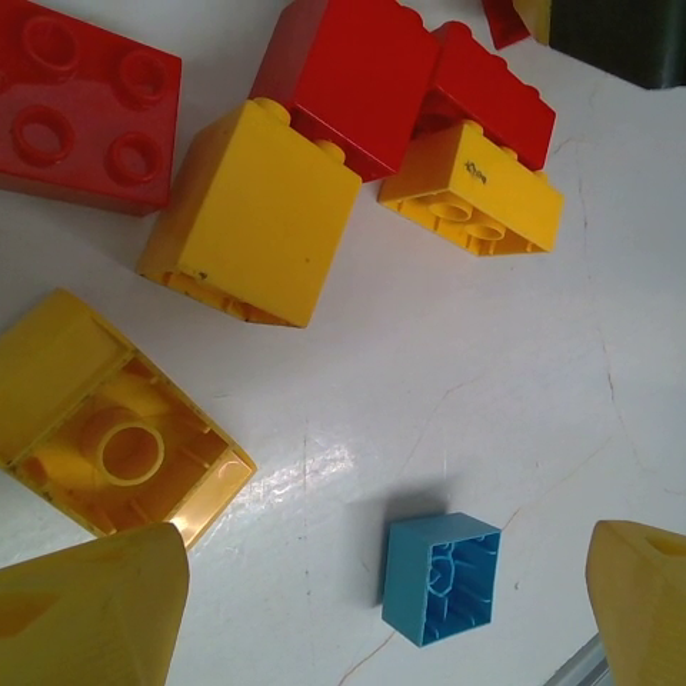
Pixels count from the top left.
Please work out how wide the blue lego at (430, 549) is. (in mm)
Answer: About 36 millimeters across.
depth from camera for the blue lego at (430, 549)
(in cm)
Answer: Maybe 16.6 centimeters.
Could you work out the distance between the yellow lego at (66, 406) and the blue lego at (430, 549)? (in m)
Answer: It comes to 0.108 meters.
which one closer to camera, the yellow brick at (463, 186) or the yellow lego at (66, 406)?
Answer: The nearer one is the yellow lego.
